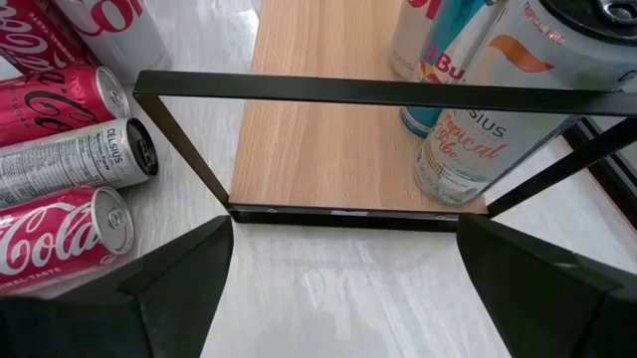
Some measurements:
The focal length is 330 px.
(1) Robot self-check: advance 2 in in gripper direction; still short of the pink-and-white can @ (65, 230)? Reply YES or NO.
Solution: YES
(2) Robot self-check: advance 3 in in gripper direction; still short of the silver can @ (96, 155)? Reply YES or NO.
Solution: YES
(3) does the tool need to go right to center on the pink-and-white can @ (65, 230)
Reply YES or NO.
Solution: NO
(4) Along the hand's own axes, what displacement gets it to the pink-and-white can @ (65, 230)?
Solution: left 180 mm, down 52 mm, forward 95 mm
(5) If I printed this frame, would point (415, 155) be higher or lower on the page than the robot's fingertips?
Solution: higher
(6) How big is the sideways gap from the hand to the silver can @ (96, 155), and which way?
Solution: left 184 mm
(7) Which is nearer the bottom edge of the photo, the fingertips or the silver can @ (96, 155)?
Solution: the fingertips
